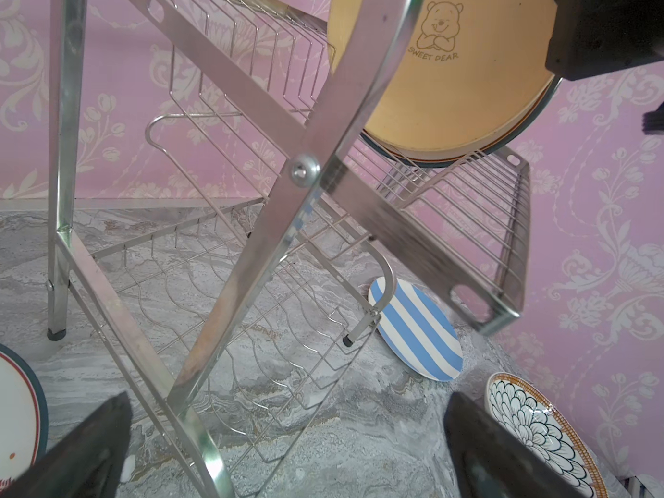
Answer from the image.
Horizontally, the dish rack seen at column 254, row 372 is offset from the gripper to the left.
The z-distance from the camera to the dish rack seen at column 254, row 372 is 40.5 cm.
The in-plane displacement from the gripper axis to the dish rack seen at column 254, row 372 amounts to 4.1 cm to the left and 24.7 cm down.
